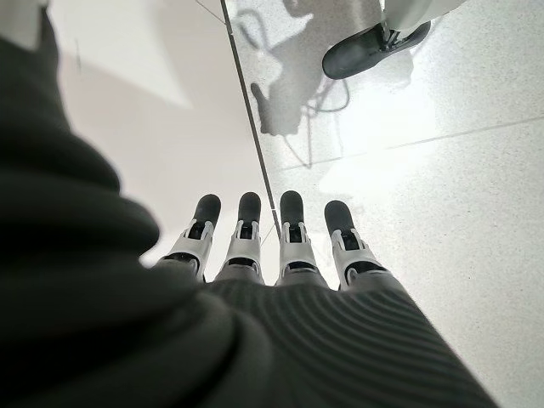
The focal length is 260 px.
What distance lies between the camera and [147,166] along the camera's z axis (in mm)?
243

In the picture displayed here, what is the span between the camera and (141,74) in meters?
0.26

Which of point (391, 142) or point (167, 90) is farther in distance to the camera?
point (391, 142)

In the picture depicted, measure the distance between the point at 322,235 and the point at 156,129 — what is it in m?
0.45

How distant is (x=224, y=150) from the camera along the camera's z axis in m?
0.39

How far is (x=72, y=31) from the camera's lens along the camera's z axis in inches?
7.96

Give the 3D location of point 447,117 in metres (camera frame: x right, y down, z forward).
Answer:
(0.355, -0.130, 0.503)

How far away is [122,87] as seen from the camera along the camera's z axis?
23.5cm

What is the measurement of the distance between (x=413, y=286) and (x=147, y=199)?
58.5 centimetres

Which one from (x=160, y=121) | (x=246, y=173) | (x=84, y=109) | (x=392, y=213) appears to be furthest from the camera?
(x=392, y=213)

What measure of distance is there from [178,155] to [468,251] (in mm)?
588

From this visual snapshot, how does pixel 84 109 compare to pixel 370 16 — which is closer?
pixel 84 109

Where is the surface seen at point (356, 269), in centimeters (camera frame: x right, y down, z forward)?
(3.5, 2.8, 9.3)

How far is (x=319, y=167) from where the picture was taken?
0.58 meters

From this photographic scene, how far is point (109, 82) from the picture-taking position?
22.3 cm

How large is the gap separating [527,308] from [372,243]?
300 millimetres

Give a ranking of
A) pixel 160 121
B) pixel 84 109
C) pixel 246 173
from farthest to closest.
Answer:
pixel 246 173 → pixel 160 121 → pixel 84 109

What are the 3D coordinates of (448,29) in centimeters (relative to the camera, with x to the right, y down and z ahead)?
(33.6, -27.5, 47.6)

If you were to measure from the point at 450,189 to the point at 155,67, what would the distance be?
555mm

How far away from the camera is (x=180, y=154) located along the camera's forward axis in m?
0.29

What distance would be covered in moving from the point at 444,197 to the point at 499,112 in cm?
16.9

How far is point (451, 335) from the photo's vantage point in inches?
22.72

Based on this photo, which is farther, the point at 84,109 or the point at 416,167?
the point at 416,167
